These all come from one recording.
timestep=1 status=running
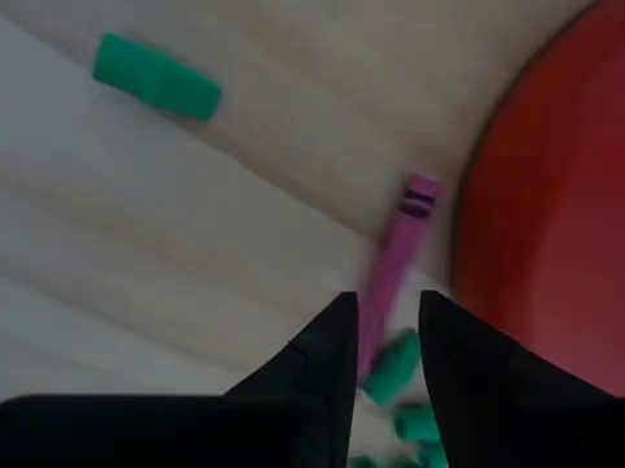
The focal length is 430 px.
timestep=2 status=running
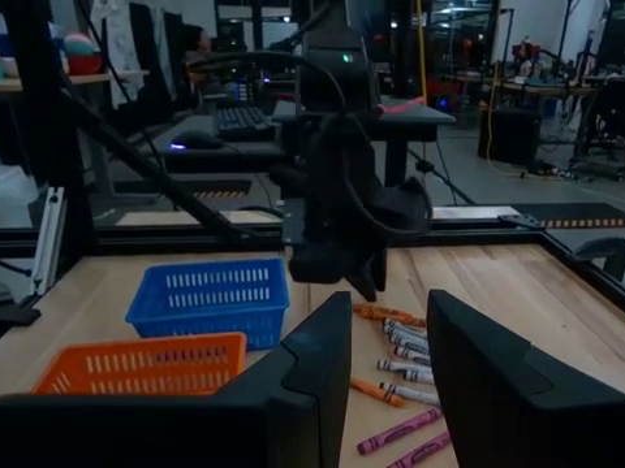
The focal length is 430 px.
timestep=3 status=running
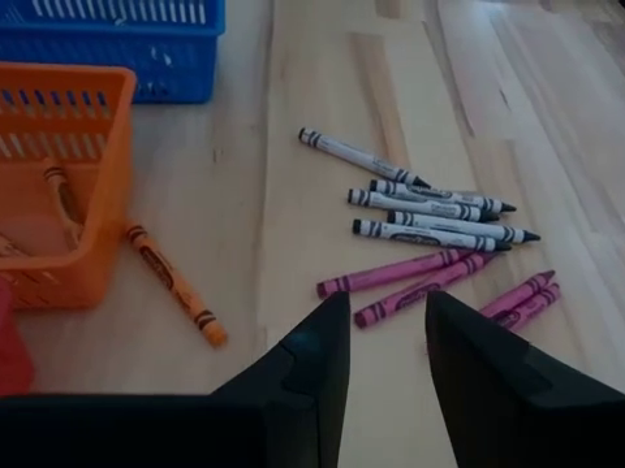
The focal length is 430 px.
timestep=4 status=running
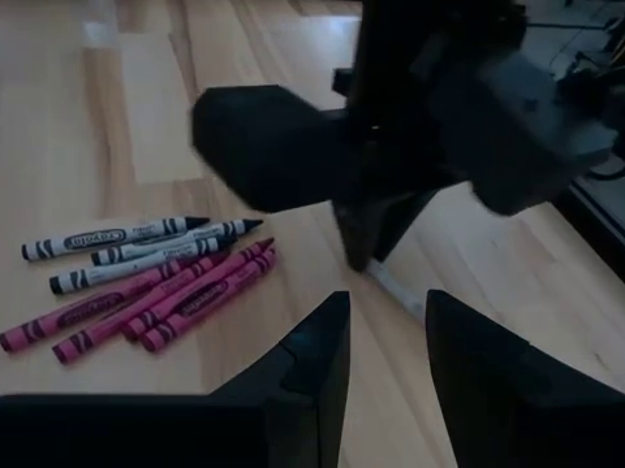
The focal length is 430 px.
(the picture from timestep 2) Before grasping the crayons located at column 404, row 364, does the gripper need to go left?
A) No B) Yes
A
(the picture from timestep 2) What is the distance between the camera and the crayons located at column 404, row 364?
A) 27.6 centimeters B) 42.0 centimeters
B
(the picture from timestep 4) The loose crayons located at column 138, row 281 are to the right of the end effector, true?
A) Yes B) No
B
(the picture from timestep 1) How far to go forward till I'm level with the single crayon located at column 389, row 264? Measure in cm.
1.4 centimeters.
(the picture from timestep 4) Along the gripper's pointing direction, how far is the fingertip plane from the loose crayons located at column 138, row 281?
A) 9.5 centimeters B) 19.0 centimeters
A
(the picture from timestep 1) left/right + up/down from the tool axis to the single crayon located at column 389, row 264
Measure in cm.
0.2 centimeters to the right, 0.6 centimeters up.
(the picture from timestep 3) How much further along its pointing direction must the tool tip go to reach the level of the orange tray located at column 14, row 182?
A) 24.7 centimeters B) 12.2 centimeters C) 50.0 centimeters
B
